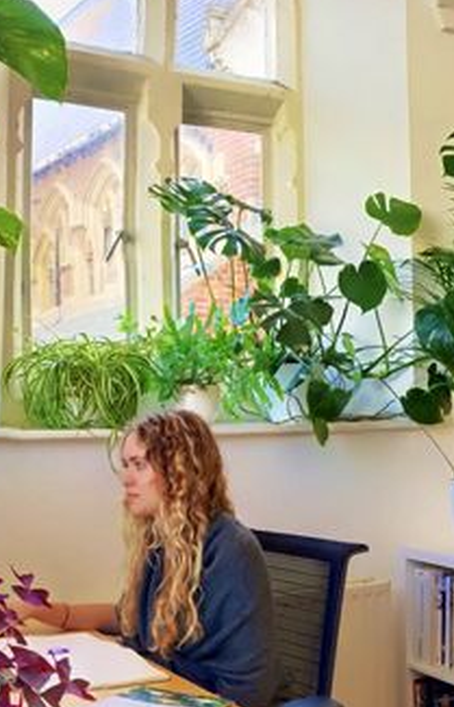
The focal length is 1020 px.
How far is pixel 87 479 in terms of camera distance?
108 inches

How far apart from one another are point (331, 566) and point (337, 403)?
2.99ft

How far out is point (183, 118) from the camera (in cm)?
347

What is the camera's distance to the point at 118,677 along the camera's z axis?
1.87 meters

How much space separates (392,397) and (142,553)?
1294 mm

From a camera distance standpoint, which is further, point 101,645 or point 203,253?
point 203,253

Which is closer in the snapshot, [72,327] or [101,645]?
[101,645]

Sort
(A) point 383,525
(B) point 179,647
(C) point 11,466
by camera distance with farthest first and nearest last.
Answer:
(A) point 383,525 → (C) point 11,466 → (B) point 179,647

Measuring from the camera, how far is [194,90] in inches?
136

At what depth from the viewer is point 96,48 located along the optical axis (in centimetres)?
327

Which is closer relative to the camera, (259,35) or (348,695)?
(348,695)

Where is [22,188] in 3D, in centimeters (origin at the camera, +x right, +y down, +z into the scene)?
(-59, -47, 309)

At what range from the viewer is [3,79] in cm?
294

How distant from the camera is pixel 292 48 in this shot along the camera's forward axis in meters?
3.60

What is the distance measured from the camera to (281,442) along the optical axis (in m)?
3.06

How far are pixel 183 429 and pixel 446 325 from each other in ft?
3.16

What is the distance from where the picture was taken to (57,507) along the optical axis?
2699 mm

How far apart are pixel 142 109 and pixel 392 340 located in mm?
1057

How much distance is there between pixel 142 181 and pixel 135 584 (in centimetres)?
149

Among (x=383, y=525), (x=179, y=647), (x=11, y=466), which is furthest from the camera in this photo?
(x=383, y=525)

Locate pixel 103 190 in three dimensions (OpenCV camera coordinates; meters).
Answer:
(-0.38, -0.49, 3.27)

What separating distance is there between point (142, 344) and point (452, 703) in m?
1.39

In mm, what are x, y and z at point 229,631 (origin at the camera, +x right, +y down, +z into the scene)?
(3, 547, 1964)
